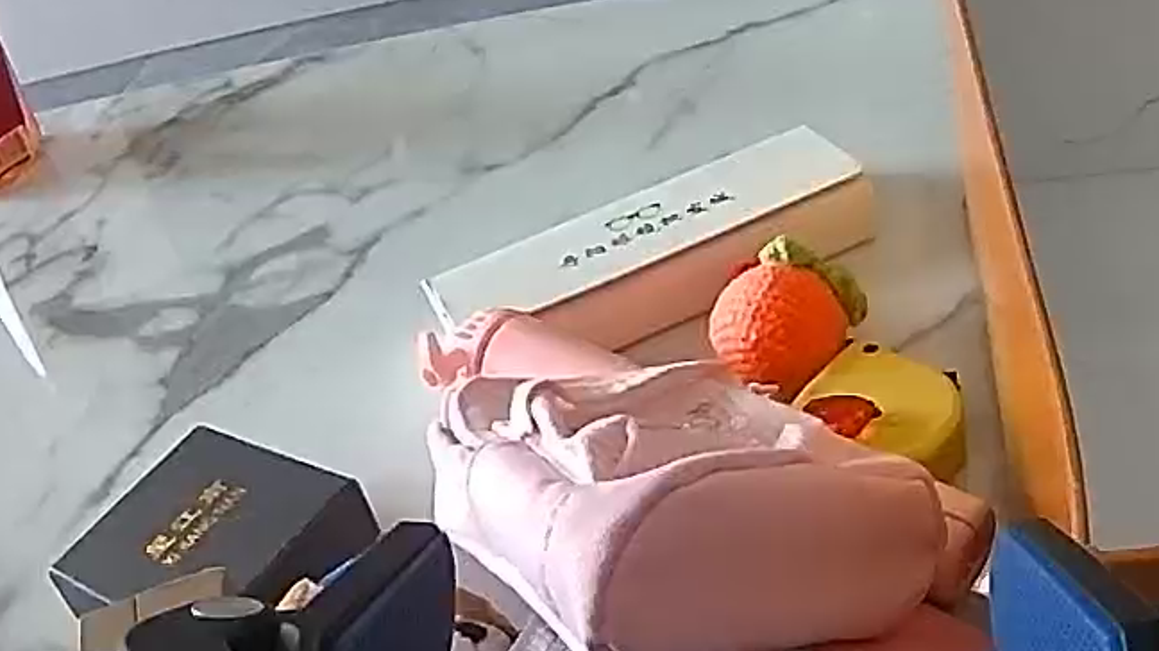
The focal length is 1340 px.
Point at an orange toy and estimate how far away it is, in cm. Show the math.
Position in the image: (775, 324)
Endpoints: (740, 271), (831, 362)
Span in pixels = √((831 - 740)² + (362 - 271)²) = 129 px
Real span ≈ 3.9 cm
Distance = focal length · real span / span in pixels = 1340 · 3.9 / 129 = 40.5 cm
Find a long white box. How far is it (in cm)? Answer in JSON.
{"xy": [655, 226], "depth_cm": 46.8}
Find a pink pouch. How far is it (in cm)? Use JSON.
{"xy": [709, 503], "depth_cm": 24.9}
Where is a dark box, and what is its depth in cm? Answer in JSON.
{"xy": [226, 530], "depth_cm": 36.1}
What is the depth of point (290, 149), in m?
0.645
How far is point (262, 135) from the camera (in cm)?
66.8
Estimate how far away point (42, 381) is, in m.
0.506
